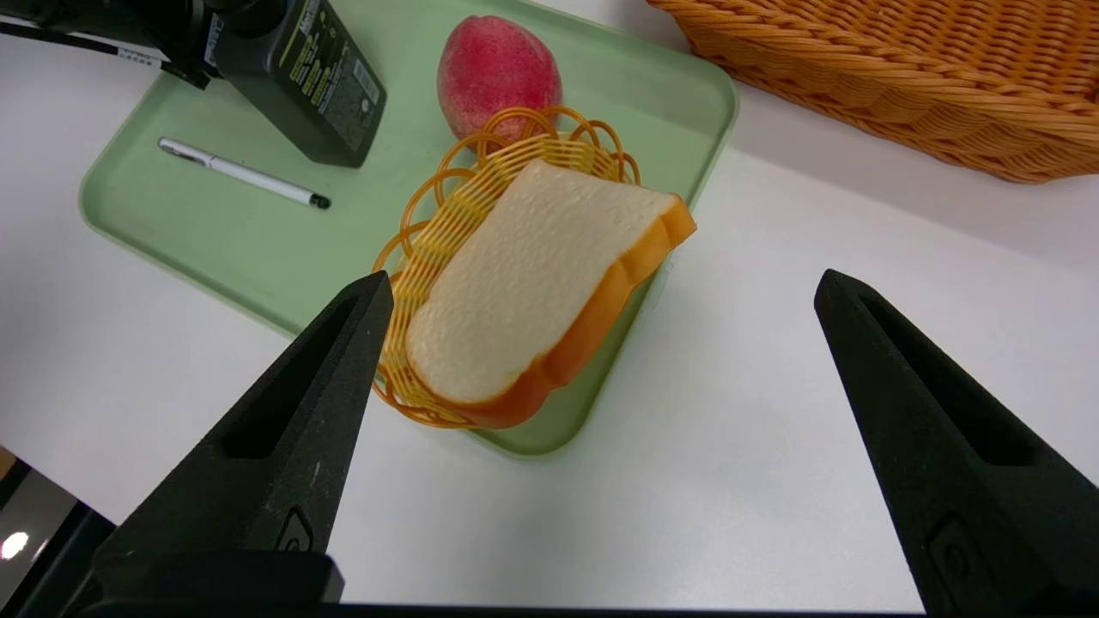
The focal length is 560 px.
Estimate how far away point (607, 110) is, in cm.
35.6
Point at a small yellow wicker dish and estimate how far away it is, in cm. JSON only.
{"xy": [464, 187], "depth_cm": 30.4}
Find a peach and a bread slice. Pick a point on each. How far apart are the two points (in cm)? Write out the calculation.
Peach: at (498, 67), depth ≈ 29.3 cm
Bread slice: at (578, 234), depth ≈ 25.6 cm
Offset across the image ≈ 10.2 cm
Depth offset = 29.3 − 25.6 = 3.7 cm
Straight-line distance = √(offset across the image² + depth offset²) = √(10.2² + 3.7²) = 10.9 cm
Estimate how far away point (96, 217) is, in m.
0.377
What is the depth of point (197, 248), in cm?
36.4
